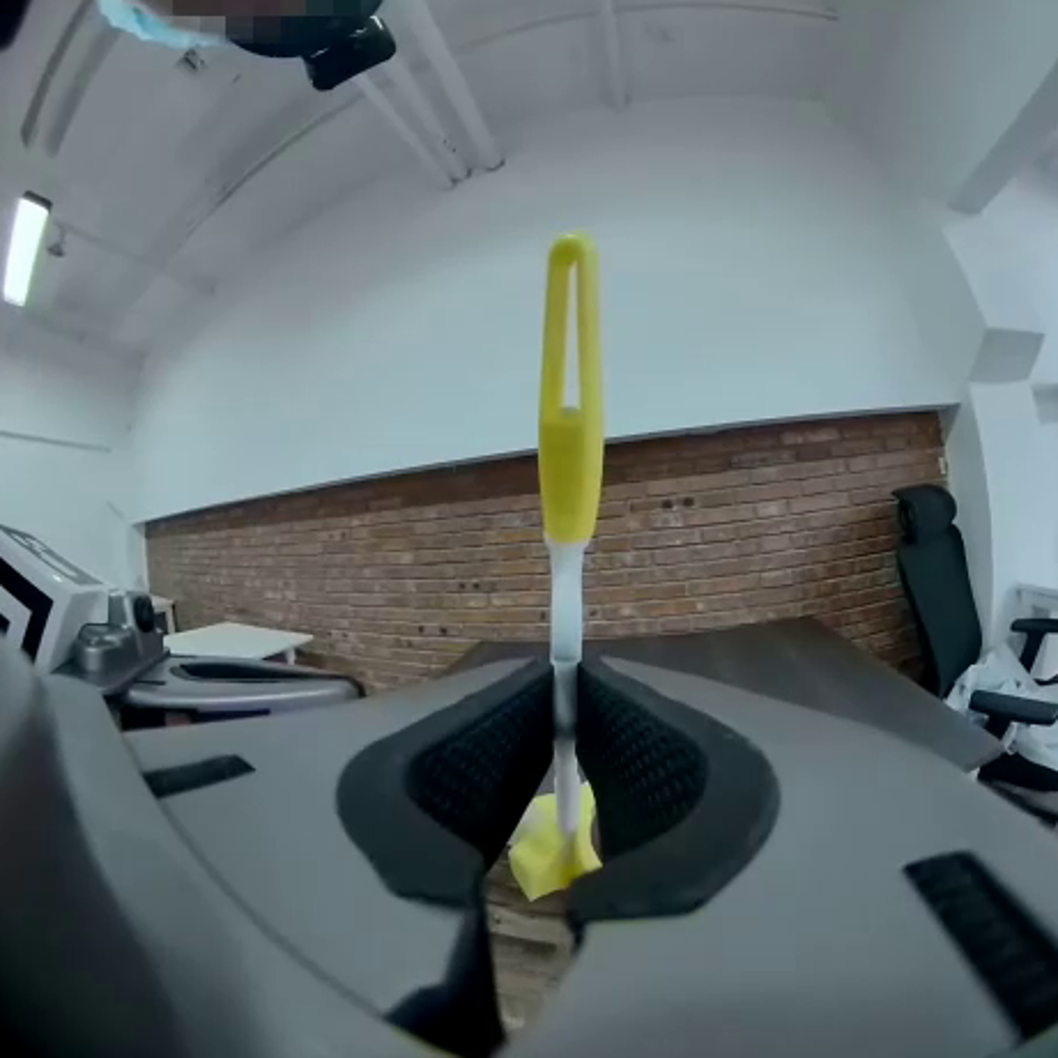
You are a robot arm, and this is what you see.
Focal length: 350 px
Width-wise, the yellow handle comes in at 17 millimetres.
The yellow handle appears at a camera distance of 100 millimetres.
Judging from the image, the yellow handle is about 91 millimetres long.
